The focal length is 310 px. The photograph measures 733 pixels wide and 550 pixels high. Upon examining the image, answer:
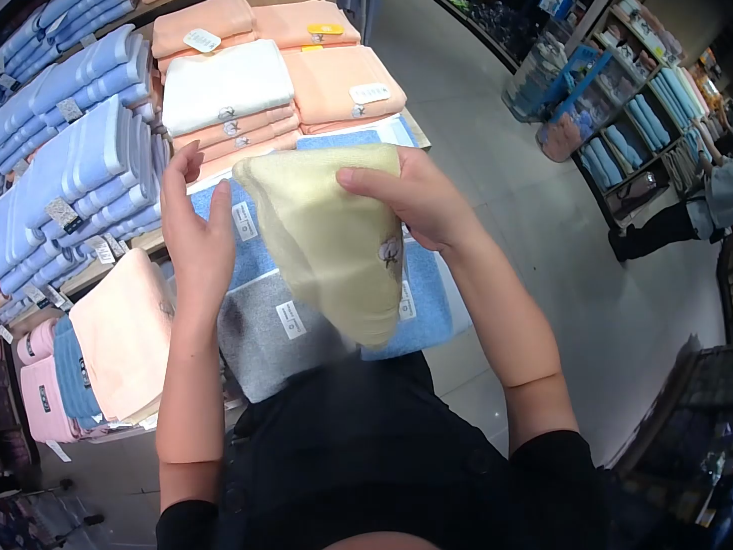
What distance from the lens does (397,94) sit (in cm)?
45.8

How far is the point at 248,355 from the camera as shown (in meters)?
0.39

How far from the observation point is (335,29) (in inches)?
17.70

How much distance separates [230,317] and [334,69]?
433 mm

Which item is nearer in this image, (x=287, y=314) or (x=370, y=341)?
(x=370, y=341)

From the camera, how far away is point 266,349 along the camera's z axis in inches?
15.62

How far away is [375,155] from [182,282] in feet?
0.58

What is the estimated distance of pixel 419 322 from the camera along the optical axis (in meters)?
0.43

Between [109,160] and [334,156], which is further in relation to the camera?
[109,160]

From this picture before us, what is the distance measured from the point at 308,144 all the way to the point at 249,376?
1.159ft

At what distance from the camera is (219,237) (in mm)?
214

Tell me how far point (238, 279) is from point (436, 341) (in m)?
0.30

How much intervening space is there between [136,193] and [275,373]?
31.1 centimetres

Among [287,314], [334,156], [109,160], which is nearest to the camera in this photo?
[334,156]

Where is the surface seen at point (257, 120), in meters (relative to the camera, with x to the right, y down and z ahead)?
(-0.154, -0.223, 0.384)

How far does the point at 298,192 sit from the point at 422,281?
255 mm

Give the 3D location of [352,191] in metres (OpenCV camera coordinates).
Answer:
(-0.010, -0.062, 0.223)

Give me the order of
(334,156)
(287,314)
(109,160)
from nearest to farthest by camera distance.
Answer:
1. (334,156)
2. (109,160)
3. (287,314)

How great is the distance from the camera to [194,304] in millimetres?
212

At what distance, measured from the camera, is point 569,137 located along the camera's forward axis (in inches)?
70.41

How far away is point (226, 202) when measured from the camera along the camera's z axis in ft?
0.77

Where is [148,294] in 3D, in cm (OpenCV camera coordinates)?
(-26.1, 2.5, 30.3)
